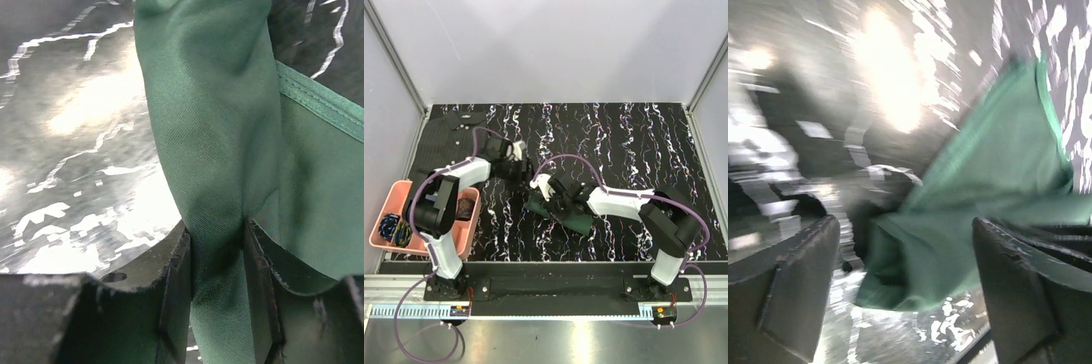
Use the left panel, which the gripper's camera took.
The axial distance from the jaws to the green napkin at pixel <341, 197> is 1cm.
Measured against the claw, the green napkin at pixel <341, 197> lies right.
